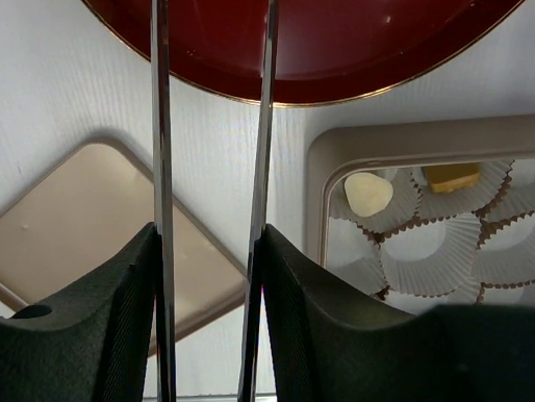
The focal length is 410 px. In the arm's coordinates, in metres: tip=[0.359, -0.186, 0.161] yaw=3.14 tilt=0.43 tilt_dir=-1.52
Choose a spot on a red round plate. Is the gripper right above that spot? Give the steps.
Red round plate: pixel (380, 5)
Where the gripper would land: (216, 115)
Offset right in the picture ≈ 0.098 m
Offset up in the picture ≈ 0.072 m
Picture right, in the arm's axes = (cos(yaw), sin(yaw)) = (cos(3.14), sin(3.14)) = (-1.000, 0.002)
Picture up, in the arm's axes = (-sin(yaw), cos(yaw)) = (-0.002, -1.000)
Move = offset right · picture right + offset up · picture up = 0.098 · (-1.000, 0.002) + 0.072 · (-0.002, -1.000) = (-0.098, -0.072) m
Goal = tip + move = (0.359, -0.186) + (-0.098, -0.072) = (0.261, -0.258) m
Distance to move = √((-0.098)² + (-0.072)²) = 0.122 m
Lined up (within 0.02 m)? 0.122 ≥ 0.02, so no
